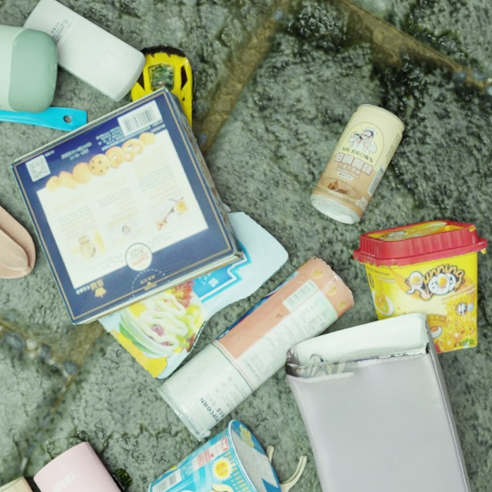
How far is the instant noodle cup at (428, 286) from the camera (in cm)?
86.6
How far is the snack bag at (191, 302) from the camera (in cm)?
86.9
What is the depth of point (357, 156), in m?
0.857
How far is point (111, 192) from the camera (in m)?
0.816
